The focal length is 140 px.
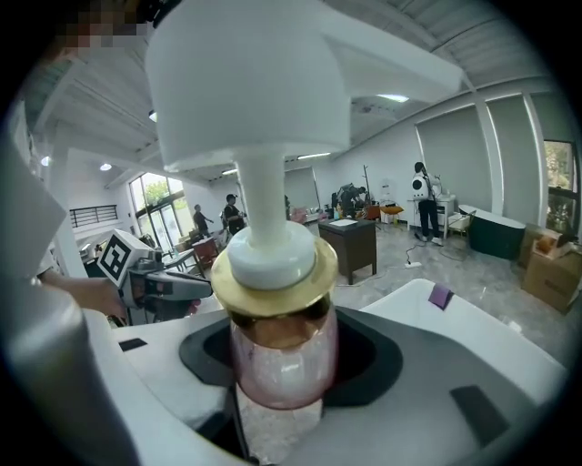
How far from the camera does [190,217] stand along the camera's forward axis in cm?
512.1

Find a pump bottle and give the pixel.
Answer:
[281, 359]

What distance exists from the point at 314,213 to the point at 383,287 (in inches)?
191.96

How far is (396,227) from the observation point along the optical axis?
11.013 ft

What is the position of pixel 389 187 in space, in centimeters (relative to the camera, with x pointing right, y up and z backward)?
(308.4, 145.5, -366.9)

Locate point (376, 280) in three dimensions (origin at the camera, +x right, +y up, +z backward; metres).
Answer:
(1.167, -0.638, -1.653)

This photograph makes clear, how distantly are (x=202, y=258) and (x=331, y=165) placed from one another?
20.715 feet

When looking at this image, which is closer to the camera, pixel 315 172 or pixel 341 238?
pixel 341 238

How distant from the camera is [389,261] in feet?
6.463

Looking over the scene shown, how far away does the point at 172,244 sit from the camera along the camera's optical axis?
5096 mm

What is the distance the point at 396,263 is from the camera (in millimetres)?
1863

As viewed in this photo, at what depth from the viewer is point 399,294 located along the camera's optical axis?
667mm

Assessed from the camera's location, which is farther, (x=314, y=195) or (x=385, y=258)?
(x=314, y=195)

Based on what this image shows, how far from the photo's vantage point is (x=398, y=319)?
653 mm

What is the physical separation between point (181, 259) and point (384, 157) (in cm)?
587.4

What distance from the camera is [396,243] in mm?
2506

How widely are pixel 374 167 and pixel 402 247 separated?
316.0 cm

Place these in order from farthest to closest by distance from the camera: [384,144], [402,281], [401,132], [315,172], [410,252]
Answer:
[315,172], [384,144], [401,132], [410,252], [402,281]
